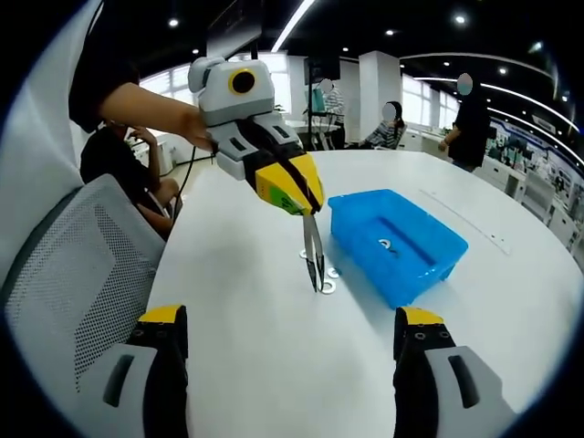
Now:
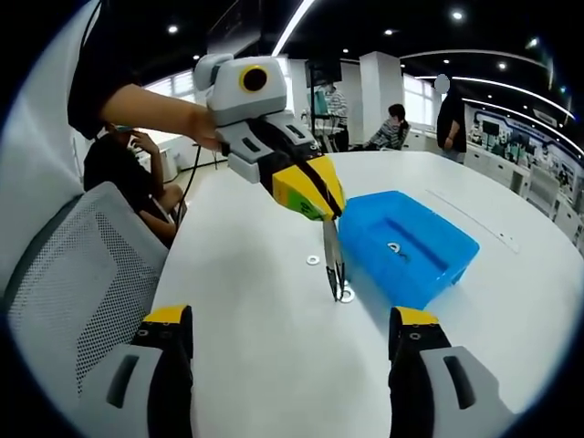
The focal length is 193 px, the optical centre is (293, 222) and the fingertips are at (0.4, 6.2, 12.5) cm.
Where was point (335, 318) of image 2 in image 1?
[318, 309]
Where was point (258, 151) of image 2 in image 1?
[244, 150]
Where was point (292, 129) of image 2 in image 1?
[278, 129]
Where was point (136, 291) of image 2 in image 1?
[133, 282]
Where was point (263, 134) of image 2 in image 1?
[250, 134]
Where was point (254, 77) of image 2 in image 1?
[242, 79]
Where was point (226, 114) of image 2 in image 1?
[216, 115]
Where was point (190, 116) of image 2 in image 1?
[183, 116]
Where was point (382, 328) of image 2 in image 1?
[373, 322]
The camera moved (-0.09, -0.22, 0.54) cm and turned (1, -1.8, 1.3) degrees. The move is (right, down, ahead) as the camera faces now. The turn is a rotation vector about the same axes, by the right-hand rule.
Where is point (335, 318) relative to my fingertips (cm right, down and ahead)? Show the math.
Match in image 1: (318, 309)
Lens distortion: small
With the camera's turn undone = (318, 309) rotated by (-1, 1.8, -1.3) degrees = (326, 313)
Disparity in x = 326 - 335 = -9 px, too small to triangulate
Estimated depth ≈ 16.4 cm
Right of the camera ≈ 4.0 cm
Down from the camera ≈ 9.0 cm
Offset = (right, down, depth) - fingertips = (4.0, 9.0, 16.4) - (0.4, 6.2, 12.5) = (3.6, 2.8, 3.9) cm
Is that point where the fingertips would close? no
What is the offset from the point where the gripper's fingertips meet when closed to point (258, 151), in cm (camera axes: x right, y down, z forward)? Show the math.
Match in image 1: (244, 150)
Lens distortion: small
With the camera's turn undone = (244, 150) rotated by (-1, 1.8, -1.3) degrees = (249, 155)
Disparity in x = 249 - 258 = -9 px, too small to triangulate
Estimated depth ≈ 14.4 cm
Right of the camera ≈ -2.8 cm
Down from the camera ≈ -5.6 cm
Offset = (right, down, depth) - fingertips = (-2.8, -5.6, 14.4) - (0.4, 6.2, 12.5) = (-3.2, -11.8, 1.9) cm
Is that point where the fingertips would close? no
